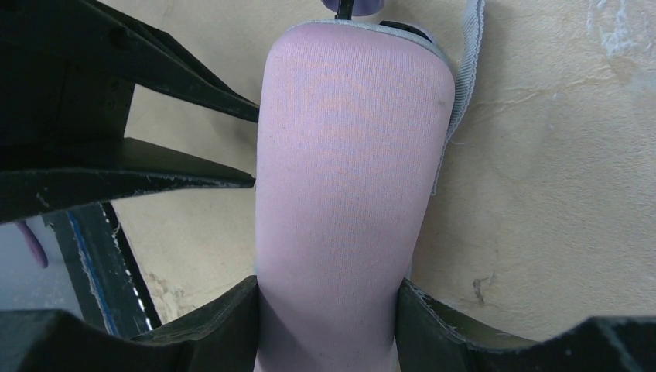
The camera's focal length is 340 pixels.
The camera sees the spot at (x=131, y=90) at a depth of 0.179 m.
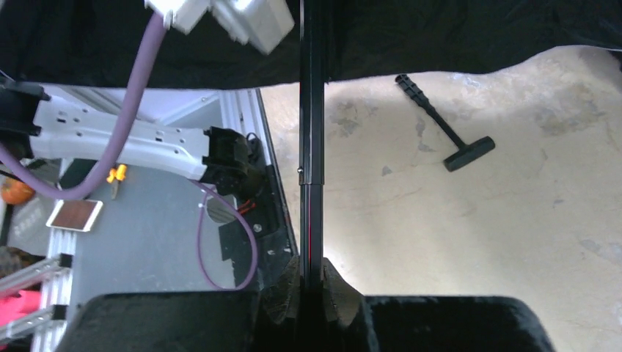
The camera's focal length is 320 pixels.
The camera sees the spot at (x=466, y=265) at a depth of 0.424 m.
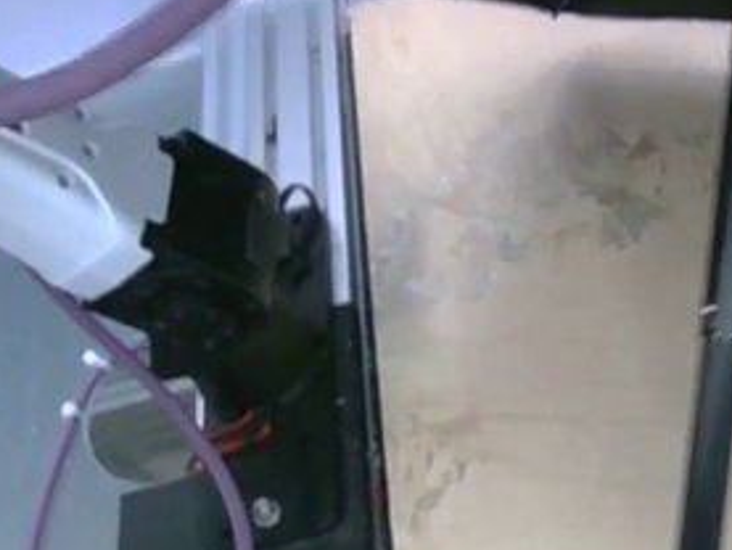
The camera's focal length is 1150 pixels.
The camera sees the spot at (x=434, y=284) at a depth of 0.636 m.
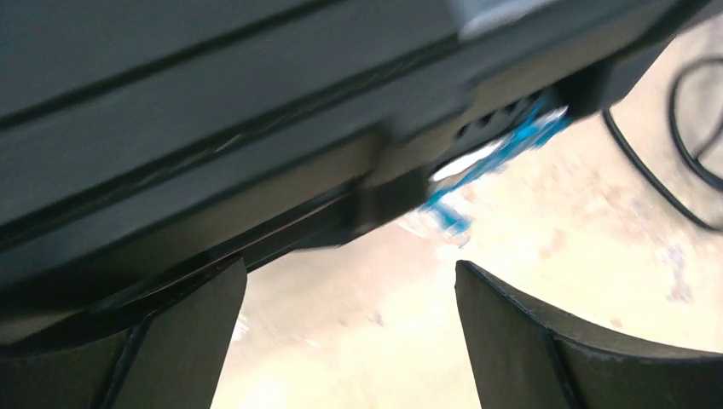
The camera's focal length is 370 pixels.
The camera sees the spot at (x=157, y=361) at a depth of 0.086 m.
